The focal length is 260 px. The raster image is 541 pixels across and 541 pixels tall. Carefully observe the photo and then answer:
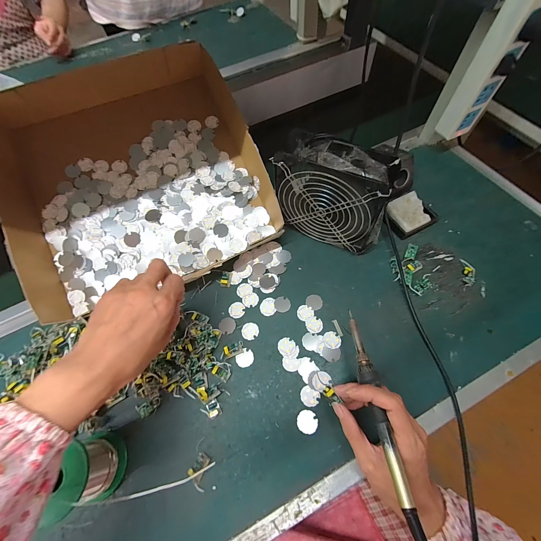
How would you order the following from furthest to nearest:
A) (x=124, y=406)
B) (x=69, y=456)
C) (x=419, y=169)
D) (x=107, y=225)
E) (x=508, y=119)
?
(x=508, y=119) → (x=419, y=169) → (x=107, y=225) → (x=124, y=406) → (x=69, y=456)

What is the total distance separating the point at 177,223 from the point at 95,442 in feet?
1.004

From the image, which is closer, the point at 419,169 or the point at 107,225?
the point at 107,225

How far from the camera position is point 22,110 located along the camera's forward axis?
40.0 cm

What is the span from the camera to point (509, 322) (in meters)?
0.356

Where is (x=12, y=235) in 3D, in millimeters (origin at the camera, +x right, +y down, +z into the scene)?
(-362, -49, 361)

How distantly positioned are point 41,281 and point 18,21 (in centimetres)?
94.0

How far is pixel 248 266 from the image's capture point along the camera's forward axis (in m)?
0.415

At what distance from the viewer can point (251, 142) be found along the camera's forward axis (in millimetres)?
409

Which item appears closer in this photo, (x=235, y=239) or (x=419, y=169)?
(x=235, y=239)

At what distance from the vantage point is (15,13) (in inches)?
29.27

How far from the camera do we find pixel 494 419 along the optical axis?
0.934m

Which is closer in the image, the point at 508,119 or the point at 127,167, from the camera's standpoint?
the point at 127,167

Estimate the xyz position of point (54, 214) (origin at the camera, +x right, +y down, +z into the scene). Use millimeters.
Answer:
(-347, -90, 412)

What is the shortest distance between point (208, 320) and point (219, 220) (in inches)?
6.44

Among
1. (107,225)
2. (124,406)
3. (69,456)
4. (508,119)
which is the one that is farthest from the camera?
(508,119)

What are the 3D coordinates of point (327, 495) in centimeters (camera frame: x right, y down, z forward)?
(6.3, 25.0, 28.5)

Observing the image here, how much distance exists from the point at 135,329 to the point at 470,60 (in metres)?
0.566

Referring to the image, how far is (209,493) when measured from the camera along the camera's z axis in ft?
0.957

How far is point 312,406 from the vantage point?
32.5 cm

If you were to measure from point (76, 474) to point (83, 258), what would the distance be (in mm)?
289

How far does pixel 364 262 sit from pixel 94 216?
1.456ft

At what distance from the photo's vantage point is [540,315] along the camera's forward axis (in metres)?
0.359
